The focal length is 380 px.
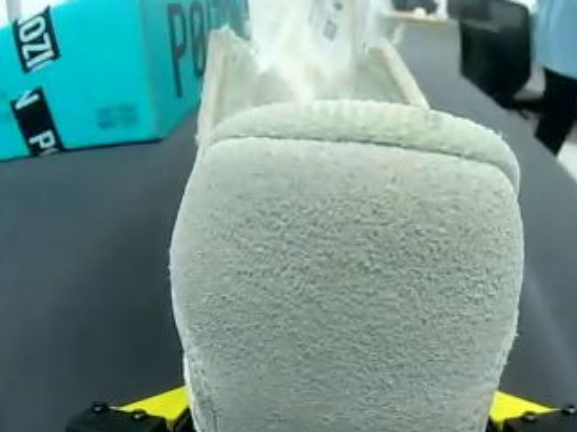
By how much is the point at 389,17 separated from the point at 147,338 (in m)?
2.666

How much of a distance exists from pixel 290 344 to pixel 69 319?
6.58 inches

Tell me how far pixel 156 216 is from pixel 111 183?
8.0 cm

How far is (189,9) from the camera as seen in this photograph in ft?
1.259

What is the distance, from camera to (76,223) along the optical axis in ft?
0.812

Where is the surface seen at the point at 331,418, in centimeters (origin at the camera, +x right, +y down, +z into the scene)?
(0.7, 3.4, 5.7)

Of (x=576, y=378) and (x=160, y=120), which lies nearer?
(x=576, y=378)

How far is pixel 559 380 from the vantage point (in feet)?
0.400

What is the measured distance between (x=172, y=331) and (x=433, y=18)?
2.622m

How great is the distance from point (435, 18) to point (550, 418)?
2.700 meters

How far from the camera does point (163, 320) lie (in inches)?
6.70

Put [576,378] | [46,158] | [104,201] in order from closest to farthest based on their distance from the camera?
[576,378] → [104,201] → [46,158]

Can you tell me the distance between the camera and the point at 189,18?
0.386 metres

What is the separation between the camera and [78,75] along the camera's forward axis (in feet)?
1.049

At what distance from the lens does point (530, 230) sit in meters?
0.212

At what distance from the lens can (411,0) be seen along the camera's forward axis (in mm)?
2493

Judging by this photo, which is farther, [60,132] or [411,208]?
[60,132]

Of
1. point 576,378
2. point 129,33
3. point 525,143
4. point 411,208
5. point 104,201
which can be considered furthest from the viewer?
point 525,143

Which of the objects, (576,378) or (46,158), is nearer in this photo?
(576,378)

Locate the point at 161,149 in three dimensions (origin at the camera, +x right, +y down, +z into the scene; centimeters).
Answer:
(-12.0, -6.4, 34.5)

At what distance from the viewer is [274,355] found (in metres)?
0.058

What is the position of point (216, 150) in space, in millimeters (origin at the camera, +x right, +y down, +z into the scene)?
(-12, -10, 59)

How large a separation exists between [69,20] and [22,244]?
21.2 cm
